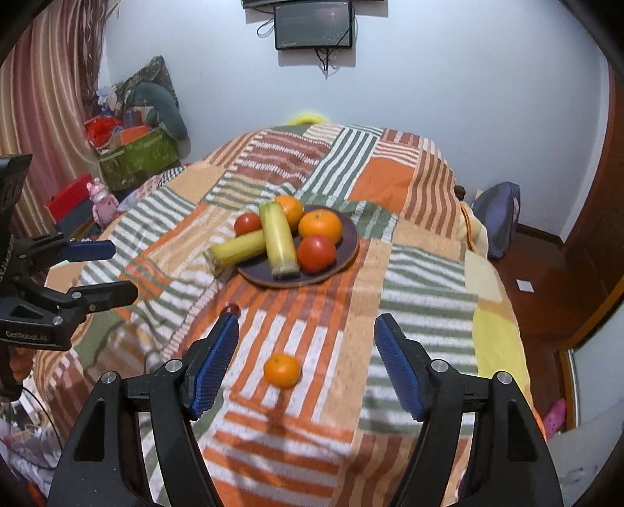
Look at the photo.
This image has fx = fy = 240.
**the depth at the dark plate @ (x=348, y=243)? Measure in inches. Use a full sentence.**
The dark plate @ (x=348, y=243) is at a depth of 13.6 inches.

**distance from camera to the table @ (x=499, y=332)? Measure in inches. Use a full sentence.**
In this image, the depth of the table @ (x=499, y=332) is roughly 9.4 inches.

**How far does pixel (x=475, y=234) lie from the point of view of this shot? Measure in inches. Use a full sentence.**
Pixel (x=475, y=234) has a depth from the camera of 16.6 inches.

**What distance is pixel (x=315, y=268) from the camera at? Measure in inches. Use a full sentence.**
Pixel (x=315, y=268) is at a depth of 11.8 inches.

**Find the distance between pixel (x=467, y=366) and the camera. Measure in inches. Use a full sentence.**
In camera coordinates, pixel (x=467, y=366) has a depth of 7.8 inches.

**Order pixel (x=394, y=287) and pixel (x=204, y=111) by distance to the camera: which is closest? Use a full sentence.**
Depth-wise, of pixel (x=394, y=287) and pixel (x=204, y=111), the nearer is pixel (x=394, y=287).

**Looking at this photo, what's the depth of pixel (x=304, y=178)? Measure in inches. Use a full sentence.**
The camera sees pixel (x=304, y=178) at a depth of 20.3 inches.

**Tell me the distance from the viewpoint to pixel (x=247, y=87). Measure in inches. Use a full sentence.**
As far as I can tell, pixel (x=247, y=87) is 44.1 inches from the camera.

